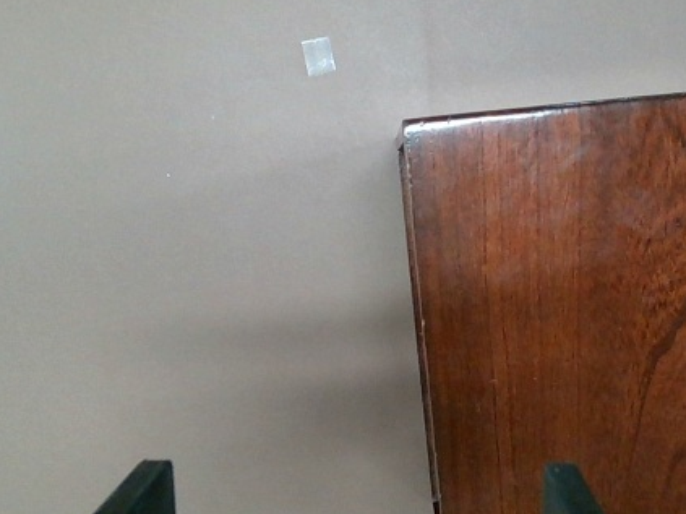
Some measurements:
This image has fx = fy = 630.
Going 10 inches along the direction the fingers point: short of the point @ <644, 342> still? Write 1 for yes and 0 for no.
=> 0
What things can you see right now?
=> I can see a glossy reddish-brown wooden object, a small pale square on a plain greyish surface, and the dark tips of my gripper.
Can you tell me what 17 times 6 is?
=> 17 times 6 is 102.
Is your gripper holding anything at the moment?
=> No, nothing.
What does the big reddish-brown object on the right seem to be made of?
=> It seems to be made of polished wood, with a visible grain.
